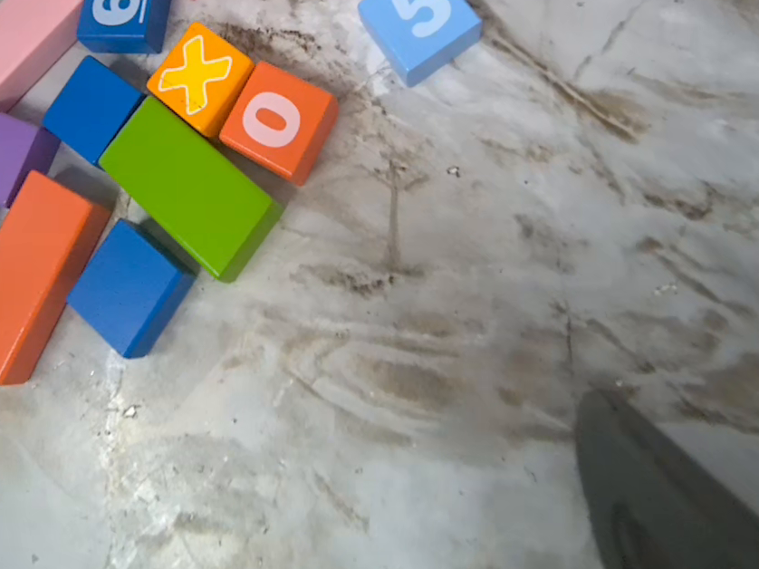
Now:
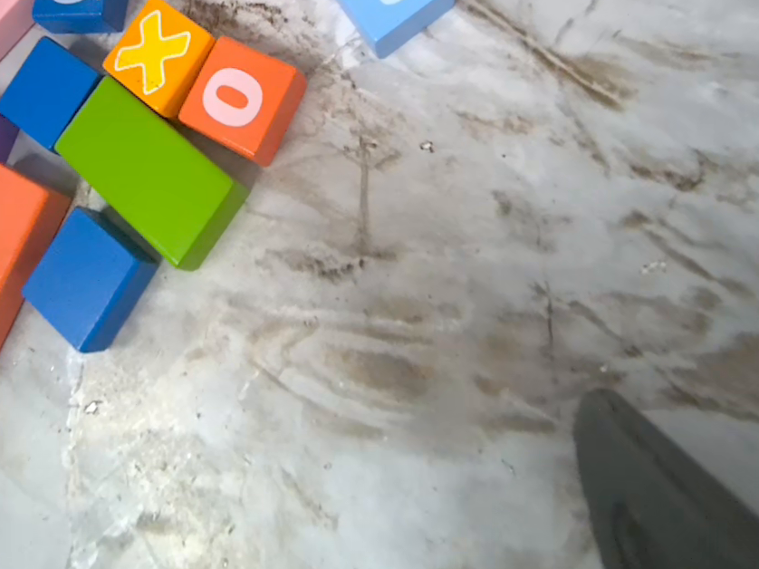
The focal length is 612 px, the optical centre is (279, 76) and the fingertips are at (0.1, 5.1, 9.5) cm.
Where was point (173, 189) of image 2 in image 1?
[213, 205]
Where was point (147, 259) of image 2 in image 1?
[186, 270]
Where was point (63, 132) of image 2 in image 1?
[107, 148]
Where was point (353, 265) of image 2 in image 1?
[383, 280]
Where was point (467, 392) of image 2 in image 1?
[491, 403]
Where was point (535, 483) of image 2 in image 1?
[555, 489]
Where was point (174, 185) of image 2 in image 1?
[214, 201]
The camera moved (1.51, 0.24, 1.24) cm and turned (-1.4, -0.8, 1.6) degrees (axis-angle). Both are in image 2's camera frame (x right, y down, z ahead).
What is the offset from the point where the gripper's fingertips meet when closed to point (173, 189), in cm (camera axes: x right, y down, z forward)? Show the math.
Match in image 1: (213, 205)
Lens distortion: small
Corrected for the turn = (213, 205) rotated by (1.4, 0.8, -1.6) degrees = (225, 191)
Parallax in x = 225 - 173 = 52 px
Pixels from centre = 225 - 279 = -54 px
Depth = (focal length · move right - pixels from centre · move ahead) / parallax = (612 · 1.51 - (-54) · 1.24) / 52 = (924.12 - (-66.96)) / 52 = 991.08 / 52 = 19.1 cm
Right of the camera ≈ -3.3 cm
Down from the camera ≈ 3.3 cm
Offset = (right, down, depth) - fingertips = (-3.3, 3.3, 19.1) - (0.1, 5.1, 9.5) = (-3.4, -1.8, 9.6) cm
Between the fingers? no
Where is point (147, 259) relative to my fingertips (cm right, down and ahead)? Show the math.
Match in image 1: (186, 270)
Lens distortion: small
Corrected for the turn = (186, 270) rotated by (1.4, 0.8, -1.6) degrees = (201, 256)
Parallax in x = 201 - 147 = 54 px
Pixels from centre = 201 - 279 = -78 px
Depth = (focal length · move right - pixels from centre · move ahead) / parallax = (612 · 1.51 - (-78) · 1.24) / 54 = (924.12 - (-96.72)) / 54 = 1020.84 / 54 = 18.9 cm
Right of the camera ≈ -4.1 cm
Down from the camera ≈ 5.3 cm
Offset = (right, down, depth) - fingertips = (-4.1, 5.3, 18.9) - (0.1, 5.1, 9.5) = (-4.2, 0.2, 9.4) cm
Between the fingers? no
